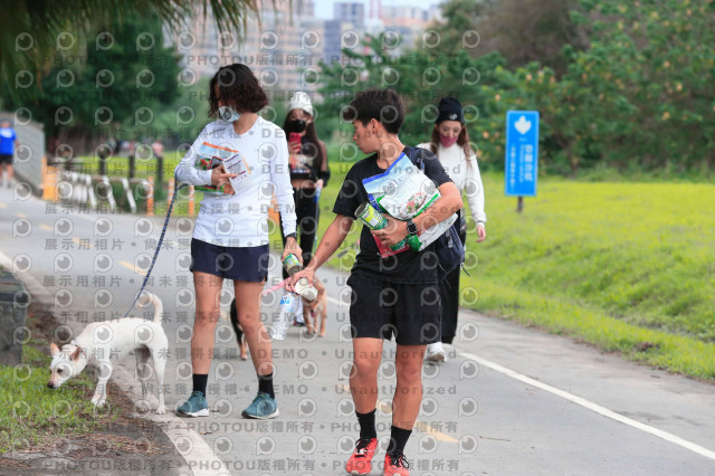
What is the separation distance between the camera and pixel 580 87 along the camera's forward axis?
67603 mm

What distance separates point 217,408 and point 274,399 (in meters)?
0.53

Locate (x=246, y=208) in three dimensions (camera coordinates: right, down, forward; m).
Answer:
(-0.67, -0.18, 13.08)

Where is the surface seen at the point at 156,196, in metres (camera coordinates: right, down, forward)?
(-6.06, -1.27, 65.45)

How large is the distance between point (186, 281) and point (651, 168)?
4093 centimetres

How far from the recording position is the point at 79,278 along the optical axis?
92.2 ft

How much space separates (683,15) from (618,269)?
3634 centimetres

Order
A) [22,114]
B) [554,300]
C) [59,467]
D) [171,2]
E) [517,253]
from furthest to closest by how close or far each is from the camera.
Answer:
1. [22,114]
2. [517,253]
3. [554,300]
4. [171,2]
5. [59,467]

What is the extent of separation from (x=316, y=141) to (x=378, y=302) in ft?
28.1

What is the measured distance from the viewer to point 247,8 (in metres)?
19.3

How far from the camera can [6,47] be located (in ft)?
55.1

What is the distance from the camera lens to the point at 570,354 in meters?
20.2

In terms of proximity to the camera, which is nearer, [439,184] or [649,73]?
[439,184]

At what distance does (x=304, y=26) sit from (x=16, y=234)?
54.3 feet

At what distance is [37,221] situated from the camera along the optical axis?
45.7 metres

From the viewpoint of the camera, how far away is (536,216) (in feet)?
133

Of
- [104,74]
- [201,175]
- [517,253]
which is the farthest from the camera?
[104,74]

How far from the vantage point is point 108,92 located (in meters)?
66.8

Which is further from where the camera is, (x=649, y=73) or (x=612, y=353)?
(x=649, y=73)

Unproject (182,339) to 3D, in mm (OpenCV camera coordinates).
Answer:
(-1603, 927, 19854)

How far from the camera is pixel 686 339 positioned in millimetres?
22107

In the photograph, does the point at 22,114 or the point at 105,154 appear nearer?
the point at 105,154

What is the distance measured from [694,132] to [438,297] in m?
55.7
